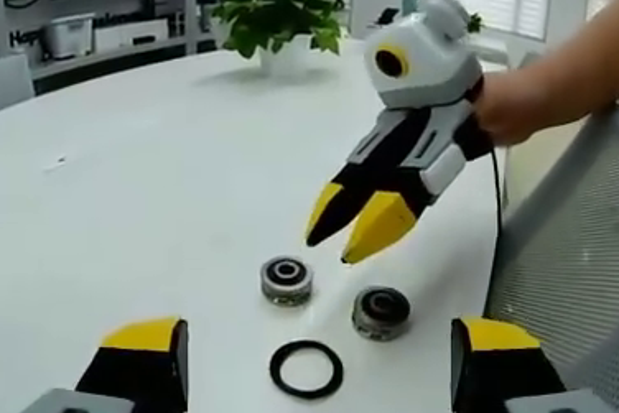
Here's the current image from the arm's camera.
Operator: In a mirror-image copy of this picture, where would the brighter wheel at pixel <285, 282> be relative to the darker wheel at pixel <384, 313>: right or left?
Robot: Right.
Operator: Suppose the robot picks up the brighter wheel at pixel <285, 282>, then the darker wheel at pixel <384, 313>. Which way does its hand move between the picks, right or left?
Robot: Right.
